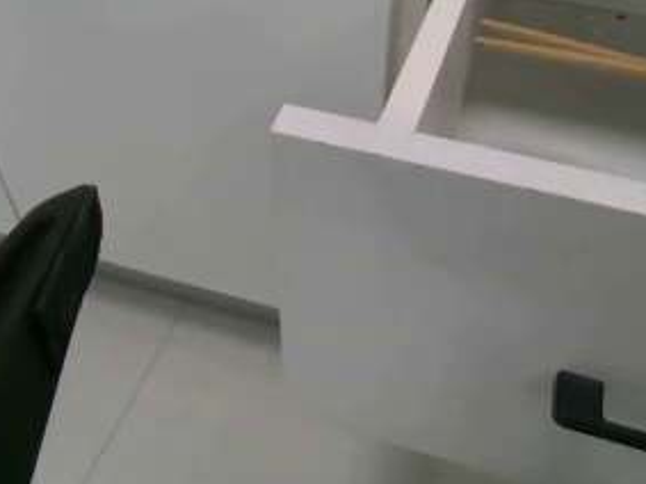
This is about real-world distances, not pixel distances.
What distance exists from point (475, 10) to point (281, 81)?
146mm

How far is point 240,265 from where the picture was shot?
711mm

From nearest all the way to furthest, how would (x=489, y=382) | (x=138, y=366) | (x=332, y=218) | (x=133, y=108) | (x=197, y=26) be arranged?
(x=332, y=218)
(x=489, y=382)
(x=197, y=26)
(x=133, y=108)
(x=138, y=366)

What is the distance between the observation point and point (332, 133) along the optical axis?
0.29 metres

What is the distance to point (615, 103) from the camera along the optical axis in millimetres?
573

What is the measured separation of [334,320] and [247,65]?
0.26 m

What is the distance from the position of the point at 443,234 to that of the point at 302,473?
49.9cm

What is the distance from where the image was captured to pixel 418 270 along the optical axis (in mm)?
319

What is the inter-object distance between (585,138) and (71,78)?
40.8 cm

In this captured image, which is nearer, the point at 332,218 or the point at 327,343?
the point at 332,218

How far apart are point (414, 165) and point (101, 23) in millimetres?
374

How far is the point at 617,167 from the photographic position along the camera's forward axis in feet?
1.74

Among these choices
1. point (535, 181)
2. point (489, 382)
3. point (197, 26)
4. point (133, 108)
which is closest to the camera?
point (535, 181)

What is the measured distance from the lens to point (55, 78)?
62.1 cm

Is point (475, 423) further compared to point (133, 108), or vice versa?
point (133, 108)

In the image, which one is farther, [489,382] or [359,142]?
[489,382]

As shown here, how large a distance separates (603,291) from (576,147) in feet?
0.90

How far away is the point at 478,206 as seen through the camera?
284 millimetres

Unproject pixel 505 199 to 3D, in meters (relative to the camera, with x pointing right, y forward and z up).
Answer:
(0.068, 0.277, 0.016)

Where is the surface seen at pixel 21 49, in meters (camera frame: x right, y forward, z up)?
(-0.245, 0.611, 0.156)

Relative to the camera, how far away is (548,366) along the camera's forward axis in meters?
0.34

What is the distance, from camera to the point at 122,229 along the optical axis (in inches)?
28.85

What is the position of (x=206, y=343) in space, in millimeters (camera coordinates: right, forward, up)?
(-129, 829, -113)
